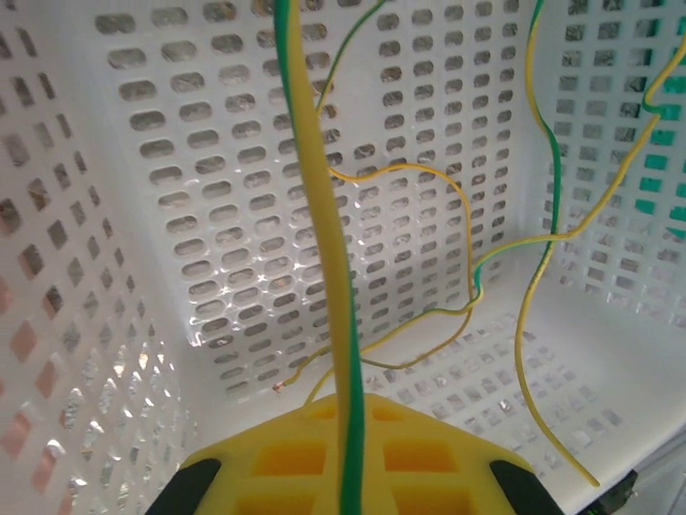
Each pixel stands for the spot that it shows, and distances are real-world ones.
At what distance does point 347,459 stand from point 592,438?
182 mm

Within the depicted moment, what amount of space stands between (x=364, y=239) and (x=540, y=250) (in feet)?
0.45

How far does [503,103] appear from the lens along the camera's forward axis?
0.20 metres

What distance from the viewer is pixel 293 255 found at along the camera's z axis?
0.603 feet

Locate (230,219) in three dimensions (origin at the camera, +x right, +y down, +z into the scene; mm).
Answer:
(-46, -15, 165)

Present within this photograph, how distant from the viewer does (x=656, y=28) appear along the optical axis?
0.17m

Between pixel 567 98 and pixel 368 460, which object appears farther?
pixel 567 98

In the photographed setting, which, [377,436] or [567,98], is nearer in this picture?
[377,436]

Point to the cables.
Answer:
(322, 214)

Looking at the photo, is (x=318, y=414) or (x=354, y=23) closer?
(x=318, y=414)

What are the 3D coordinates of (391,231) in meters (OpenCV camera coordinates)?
(0.021, -0.013, 0.203)

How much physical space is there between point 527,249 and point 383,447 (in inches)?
8.94

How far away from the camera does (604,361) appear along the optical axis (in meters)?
0.22

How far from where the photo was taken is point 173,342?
0.578 ft

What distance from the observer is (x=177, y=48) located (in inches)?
5.28

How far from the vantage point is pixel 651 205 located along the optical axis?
0.643 feet

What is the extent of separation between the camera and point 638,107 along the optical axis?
0.19m

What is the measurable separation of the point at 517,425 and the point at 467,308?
71 mm
